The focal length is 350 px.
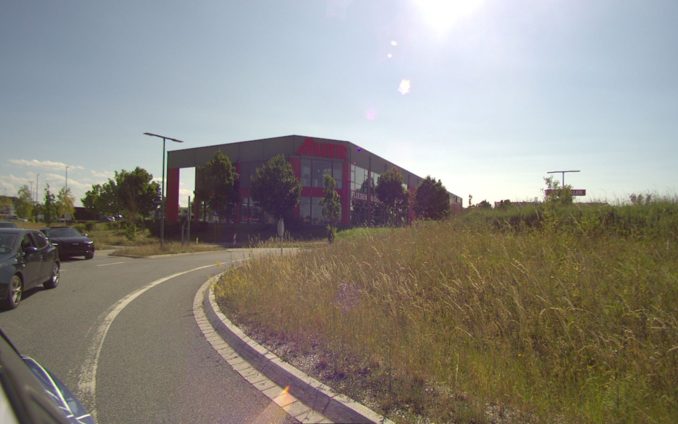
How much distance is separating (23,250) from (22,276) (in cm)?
65

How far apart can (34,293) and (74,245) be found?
39.1ft

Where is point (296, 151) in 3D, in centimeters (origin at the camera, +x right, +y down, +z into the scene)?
(-458, -697, 4262)

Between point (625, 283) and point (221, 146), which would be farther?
point (221, 146)

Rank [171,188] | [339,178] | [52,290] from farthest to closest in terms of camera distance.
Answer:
[171,188] → [339,178] → [52,290]

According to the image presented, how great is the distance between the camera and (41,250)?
874cm

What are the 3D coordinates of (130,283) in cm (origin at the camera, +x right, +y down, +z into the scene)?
(-544, 188, 944)

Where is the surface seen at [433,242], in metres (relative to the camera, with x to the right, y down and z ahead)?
(2.71, 0.83, 9.54)

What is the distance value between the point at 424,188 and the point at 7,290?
5649 centimetres

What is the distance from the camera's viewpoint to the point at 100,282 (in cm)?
959

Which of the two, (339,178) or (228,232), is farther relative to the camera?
(339,178)

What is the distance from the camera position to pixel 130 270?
12693mm

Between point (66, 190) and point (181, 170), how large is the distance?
2985cm

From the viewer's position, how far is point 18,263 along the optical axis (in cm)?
666

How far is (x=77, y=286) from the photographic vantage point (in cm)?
898

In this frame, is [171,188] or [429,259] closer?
[429,259]

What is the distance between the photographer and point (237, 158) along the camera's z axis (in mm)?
46716

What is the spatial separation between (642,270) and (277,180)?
104 feet

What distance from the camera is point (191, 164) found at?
2006 inches

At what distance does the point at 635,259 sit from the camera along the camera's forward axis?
4918 mm

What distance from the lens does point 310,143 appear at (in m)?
43.3

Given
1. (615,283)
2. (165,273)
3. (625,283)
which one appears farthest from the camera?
(165,273)

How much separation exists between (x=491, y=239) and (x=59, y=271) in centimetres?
1063
